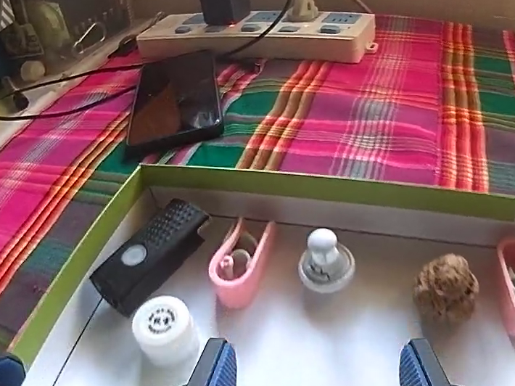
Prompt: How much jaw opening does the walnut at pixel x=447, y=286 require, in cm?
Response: 2.7

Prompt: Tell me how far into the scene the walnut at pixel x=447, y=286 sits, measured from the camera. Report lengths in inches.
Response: 6.9

